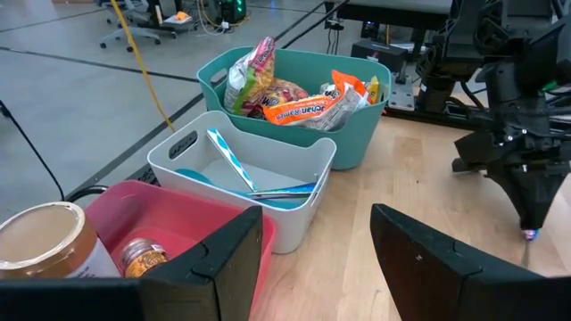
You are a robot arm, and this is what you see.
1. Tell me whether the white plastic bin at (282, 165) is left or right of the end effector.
left
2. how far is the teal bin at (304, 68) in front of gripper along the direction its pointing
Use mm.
about 440 mm
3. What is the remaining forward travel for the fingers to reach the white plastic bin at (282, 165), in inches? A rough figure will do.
about 11 in
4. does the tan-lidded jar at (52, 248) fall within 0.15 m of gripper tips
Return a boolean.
false
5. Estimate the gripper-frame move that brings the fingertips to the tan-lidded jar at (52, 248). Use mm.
left by 168 mm, down by 63 mm, forward by 63 mm
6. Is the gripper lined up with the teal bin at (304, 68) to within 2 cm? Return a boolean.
false
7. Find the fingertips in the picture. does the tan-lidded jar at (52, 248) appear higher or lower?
lower
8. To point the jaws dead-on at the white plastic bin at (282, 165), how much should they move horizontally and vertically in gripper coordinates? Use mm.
left by 19 mm, down by 87 mm
